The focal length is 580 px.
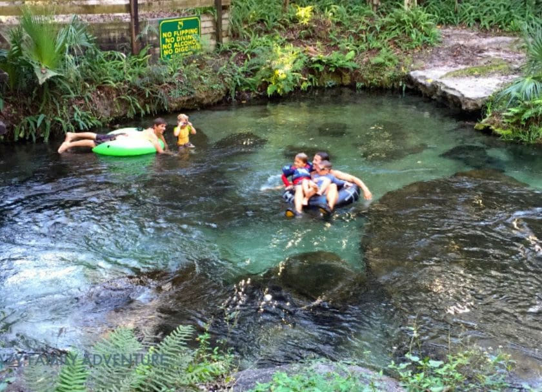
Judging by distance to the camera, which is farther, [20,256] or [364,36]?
[364,36]

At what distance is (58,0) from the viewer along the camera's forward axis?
12617 mm

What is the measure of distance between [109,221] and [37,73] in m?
4.38

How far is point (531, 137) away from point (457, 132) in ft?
4.87

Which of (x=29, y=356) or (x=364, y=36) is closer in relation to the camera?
(x=29, y=356)

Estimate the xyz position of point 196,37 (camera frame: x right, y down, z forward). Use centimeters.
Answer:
(-187, -399, 1446)

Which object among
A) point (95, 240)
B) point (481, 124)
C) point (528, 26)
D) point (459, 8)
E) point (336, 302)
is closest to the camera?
point (336, 302)

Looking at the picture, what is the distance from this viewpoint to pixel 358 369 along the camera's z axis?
4812mm

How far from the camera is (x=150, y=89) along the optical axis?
13047 millimetres

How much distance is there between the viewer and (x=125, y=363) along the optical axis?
393 cm

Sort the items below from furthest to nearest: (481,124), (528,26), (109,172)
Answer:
(528,26) → (481,124) → (109,172)

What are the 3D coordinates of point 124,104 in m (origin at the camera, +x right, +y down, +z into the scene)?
(-3.28, -2.05, 12.88)

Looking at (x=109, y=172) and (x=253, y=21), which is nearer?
(x=109, y=172)

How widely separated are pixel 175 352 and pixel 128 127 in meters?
8.76

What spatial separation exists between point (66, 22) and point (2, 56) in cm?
190

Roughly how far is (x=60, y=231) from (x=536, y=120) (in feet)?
30.5

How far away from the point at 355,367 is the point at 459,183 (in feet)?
18.9

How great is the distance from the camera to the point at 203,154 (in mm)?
11008

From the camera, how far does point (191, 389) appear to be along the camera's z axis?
3.97 meters

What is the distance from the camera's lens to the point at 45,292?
21.0ft

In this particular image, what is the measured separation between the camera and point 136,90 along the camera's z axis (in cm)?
1295

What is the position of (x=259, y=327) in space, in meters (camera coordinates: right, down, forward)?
(-0.12, 1.33, 5.86)

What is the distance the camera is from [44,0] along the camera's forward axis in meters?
13.0
